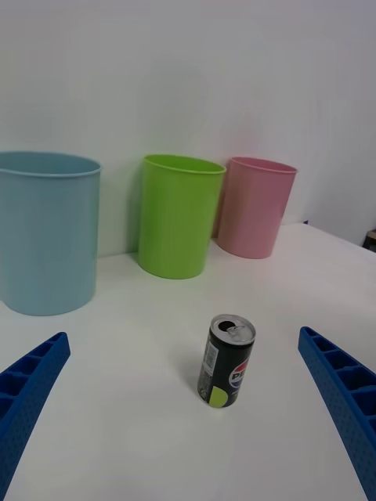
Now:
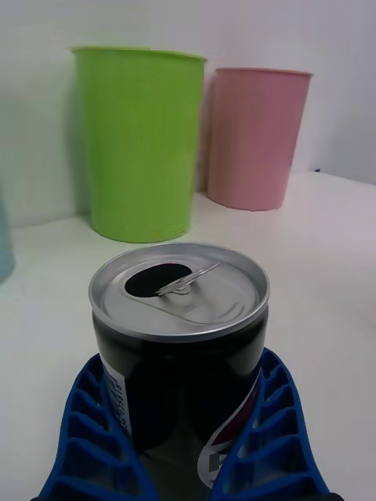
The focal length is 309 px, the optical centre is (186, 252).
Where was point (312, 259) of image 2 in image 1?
[283, 300]
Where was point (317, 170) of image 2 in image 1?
[306, 222]
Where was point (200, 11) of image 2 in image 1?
[224, 123]
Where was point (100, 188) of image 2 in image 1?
[150, 242]
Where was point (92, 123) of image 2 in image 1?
[152, 204]
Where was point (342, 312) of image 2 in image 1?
[292, 336]
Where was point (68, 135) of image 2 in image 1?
[130, 202]
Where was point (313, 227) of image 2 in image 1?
[290, 275]
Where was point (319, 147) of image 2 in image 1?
[308, 205]
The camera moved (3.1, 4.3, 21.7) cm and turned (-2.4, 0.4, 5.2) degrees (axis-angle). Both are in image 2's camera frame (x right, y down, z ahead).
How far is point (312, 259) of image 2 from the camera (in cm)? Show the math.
Match in image 1: (283, 300)
Lens distortion: small
Without the rotation = (283, 300) rotated by (2.4, -0.4, -5.2) degrees = (283, 278)
Parallax in x = 283 − 312 = -29 px
Pixels from centre = 283 − 186 = 97 px
Depth = (focal length × move right − pixels from centre × move ahead) / parallax = (309 × 3.1 − 97 × 21.7) / (-29) = (957.9 − 2104.9) / (-29) = -1147 / (-29) = 39.6 cm
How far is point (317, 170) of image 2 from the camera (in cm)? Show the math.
Match in image 1: (306, 222)
Lens distortion: small
Without the rotation = (306, 222) rotated by (2.4, -0.4, -5.2) degrees = (300, 198)
Parallax in y = 198 − 170 = 28 px
Pixels from centre = 198 − 252 = -54 px
Depth = (focal length × move down − pixels from centre × move ahead) / parallax = (309 × 4.3 − (-54) × 21.7) / 28 = (1328.7 − (-1171.8)) / 28 = 2500.5 / 28 = 89.3 cm
